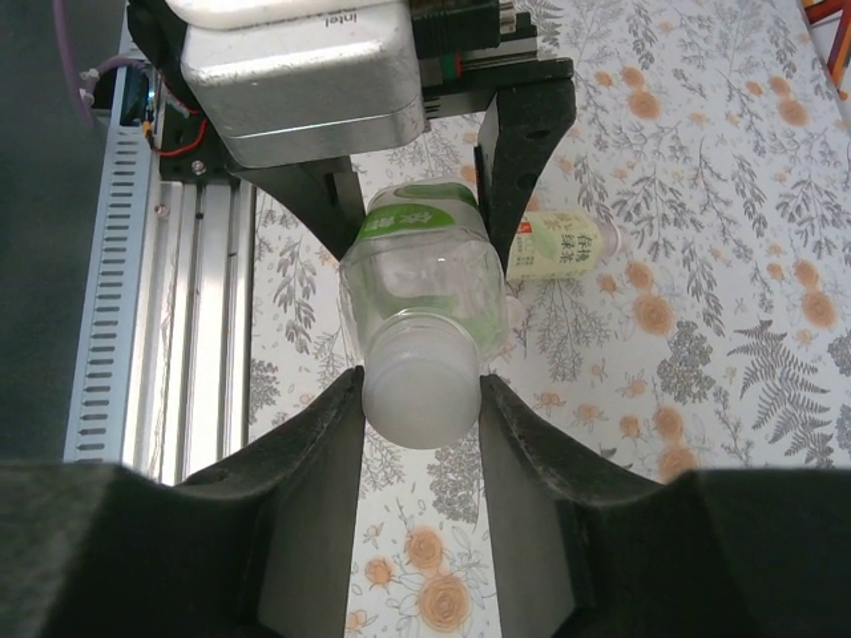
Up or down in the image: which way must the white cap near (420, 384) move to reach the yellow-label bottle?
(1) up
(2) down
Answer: (1)
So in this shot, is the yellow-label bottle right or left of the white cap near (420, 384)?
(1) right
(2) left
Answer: (1)
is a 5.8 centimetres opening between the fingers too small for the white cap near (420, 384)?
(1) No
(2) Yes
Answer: (1)
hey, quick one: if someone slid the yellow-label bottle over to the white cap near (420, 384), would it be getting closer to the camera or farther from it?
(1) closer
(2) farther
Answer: (1)
